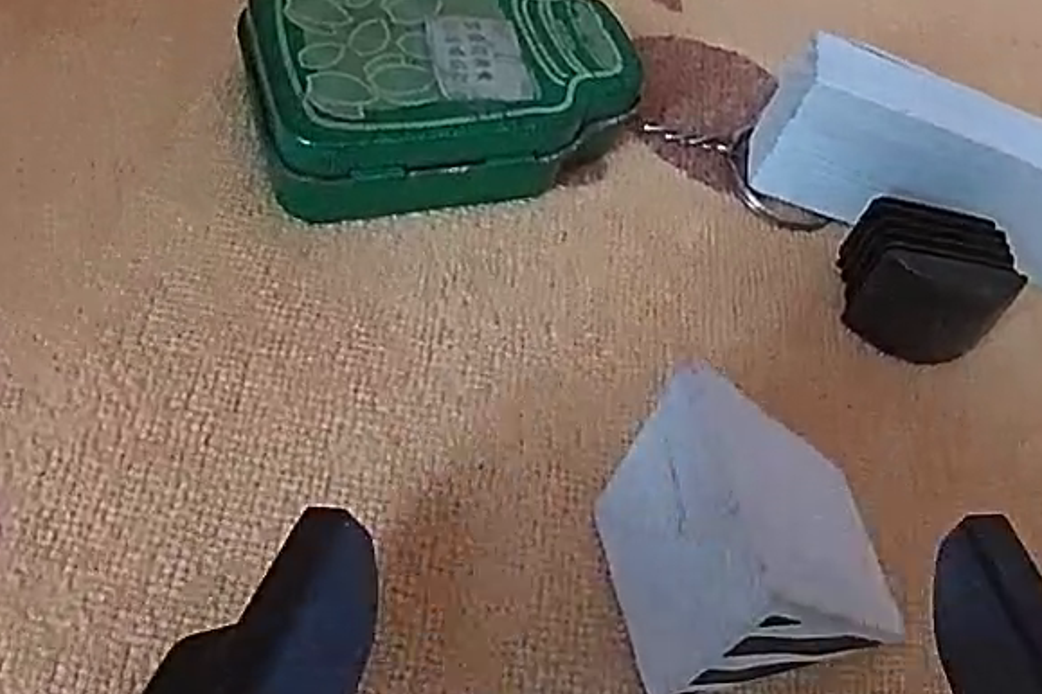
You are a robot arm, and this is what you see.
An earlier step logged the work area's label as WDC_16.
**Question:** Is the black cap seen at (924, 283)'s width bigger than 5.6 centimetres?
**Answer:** No

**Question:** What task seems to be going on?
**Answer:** The gripper seems to be lining up to pick up a white object from the cloth.

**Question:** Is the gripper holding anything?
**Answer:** No, its jaws are open and it doesn't appear to be holding anything.

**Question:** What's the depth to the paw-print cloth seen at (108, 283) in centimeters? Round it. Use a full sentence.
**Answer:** The paw-print cloth seen at (108, 283) sits 15 centimetres from the camera.

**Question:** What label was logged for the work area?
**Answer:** WDC_16

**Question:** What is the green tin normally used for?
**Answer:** It is normally used for storing small items.

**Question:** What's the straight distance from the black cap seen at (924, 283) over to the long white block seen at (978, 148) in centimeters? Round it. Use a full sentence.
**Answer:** The black cap seen at (924, 283) and the long white block seen at (978, 148) are 3 centimetres apart.

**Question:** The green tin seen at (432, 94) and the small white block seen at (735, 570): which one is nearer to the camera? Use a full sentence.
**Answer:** Measured from the camera, the closer of the green tin seen at (432, 94) and the small white block seen at (735, 570) is the small white block.

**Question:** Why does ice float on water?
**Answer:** Ice floats because it is less dense than liquid water.

